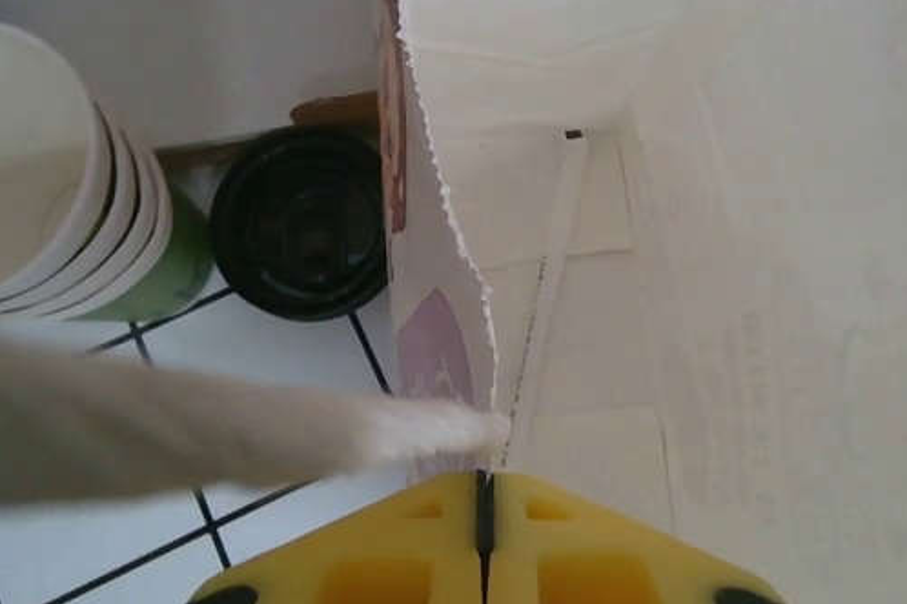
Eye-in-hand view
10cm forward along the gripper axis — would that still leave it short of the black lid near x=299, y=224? Yes.
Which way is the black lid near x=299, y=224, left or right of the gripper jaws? Left.
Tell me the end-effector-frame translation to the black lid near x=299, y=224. Left: 8.7cm, then down: 7.2cm, then forward: 24.4cm.
